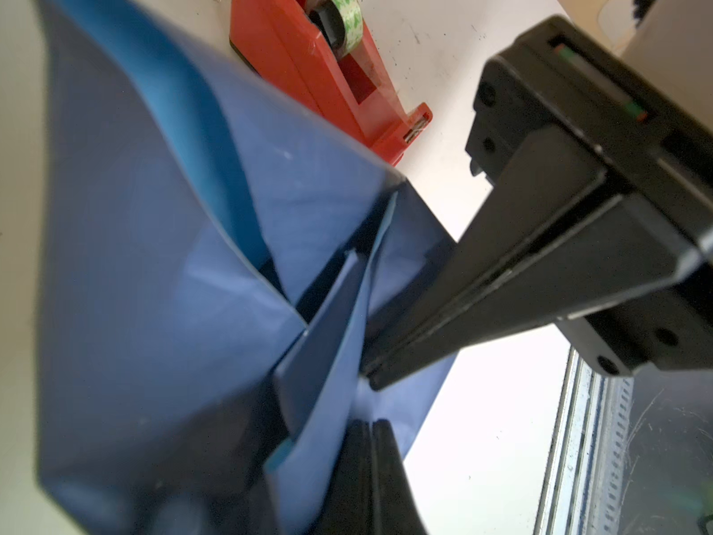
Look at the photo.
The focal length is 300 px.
[INFO] point (657, 477) z-depth: 376 millimetres
[INFO] depth gap point (500, 406) vs point (419, 127): 83 millimetres
[INFO] range to point (390, 85): 223 millimetres
[INFO] viewer distance to point (526, 323): 75 millimetres
[INFO] point (600, 98) camera depth: 74 millimetres
